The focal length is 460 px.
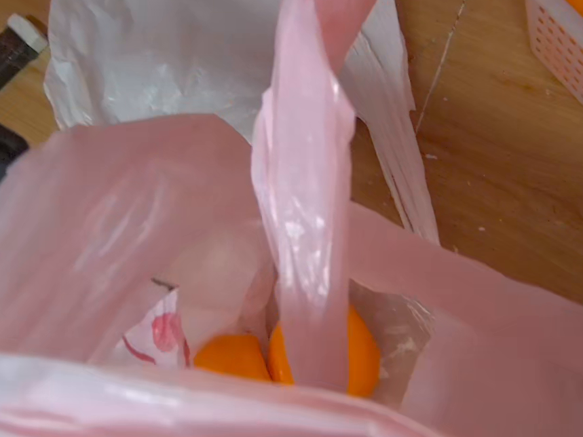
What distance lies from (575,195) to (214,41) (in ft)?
1.134

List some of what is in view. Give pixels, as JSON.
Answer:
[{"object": "oranges", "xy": [363, 357]}]

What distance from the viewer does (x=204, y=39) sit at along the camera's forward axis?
44.7 cm

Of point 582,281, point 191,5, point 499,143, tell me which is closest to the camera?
point 582,281

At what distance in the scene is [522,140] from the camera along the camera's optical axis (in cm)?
35.4

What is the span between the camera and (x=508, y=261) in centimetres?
33.0

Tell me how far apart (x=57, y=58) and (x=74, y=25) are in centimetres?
4.9

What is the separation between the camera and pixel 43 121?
19.02 inches

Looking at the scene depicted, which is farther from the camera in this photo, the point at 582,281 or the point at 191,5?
the point at 191,5

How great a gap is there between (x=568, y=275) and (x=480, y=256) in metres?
0.062

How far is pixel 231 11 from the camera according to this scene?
45.0 centimetres

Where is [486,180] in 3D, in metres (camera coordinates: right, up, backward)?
(0.157, 0.029, -0.352)

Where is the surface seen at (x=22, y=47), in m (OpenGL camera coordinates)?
(-0.283, 0.171, -0.502)

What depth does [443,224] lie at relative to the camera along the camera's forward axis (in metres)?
0.350

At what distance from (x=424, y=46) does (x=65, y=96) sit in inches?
13.07

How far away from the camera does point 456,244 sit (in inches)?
13.51

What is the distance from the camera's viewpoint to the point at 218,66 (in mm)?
432

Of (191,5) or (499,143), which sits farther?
(191,5)
